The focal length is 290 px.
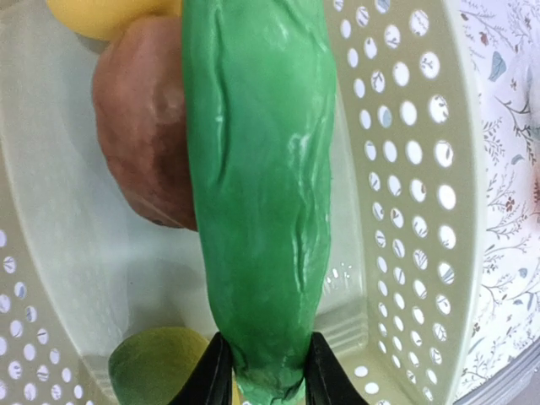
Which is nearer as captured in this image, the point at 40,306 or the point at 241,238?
the point at 241,238

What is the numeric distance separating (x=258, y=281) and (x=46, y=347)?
15.6 centimetres

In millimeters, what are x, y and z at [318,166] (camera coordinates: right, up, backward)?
(11, 7, -61)

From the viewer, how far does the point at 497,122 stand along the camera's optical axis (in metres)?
0.17

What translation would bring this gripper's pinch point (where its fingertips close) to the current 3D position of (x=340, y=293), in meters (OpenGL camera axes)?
(0.044, -0.006, -0.072)

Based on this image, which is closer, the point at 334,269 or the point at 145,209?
the point at 145,209

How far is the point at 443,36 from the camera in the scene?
0.07 m

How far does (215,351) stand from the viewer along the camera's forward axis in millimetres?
69

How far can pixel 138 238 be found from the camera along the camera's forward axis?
138 millimetres

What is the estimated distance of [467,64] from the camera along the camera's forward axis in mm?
155

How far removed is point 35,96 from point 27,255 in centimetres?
9.0

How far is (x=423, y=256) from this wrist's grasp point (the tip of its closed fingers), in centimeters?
7.2

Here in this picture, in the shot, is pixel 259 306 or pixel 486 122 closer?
pixel 259 306

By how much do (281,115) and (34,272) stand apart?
0.17 m

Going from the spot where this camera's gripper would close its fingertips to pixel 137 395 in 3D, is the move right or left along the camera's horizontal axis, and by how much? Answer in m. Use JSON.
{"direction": "left", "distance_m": 0.058}

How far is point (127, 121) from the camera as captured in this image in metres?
0.08

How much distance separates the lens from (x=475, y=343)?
21.1cm

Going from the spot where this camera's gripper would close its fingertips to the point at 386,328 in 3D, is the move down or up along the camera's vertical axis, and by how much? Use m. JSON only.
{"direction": "down", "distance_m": 0.025}

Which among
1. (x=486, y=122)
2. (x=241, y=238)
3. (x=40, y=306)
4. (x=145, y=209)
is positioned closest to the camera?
(x=241, y=238)

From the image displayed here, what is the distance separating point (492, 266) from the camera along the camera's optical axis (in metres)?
0.19

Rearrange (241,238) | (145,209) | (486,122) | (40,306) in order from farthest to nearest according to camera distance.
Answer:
1. (486,122)
2. (40,306)
3. (145,209)
4. (241,238)

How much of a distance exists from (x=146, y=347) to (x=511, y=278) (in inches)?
12.15

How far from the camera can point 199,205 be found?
0.07 m

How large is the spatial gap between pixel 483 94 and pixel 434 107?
139mm

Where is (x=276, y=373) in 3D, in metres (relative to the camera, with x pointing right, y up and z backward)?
(0.003, -0.049, -0.071)

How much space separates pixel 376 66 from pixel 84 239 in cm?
16.5

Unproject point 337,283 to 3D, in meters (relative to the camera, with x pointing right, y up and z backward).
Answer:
(0.042, -0.051, -0.164)
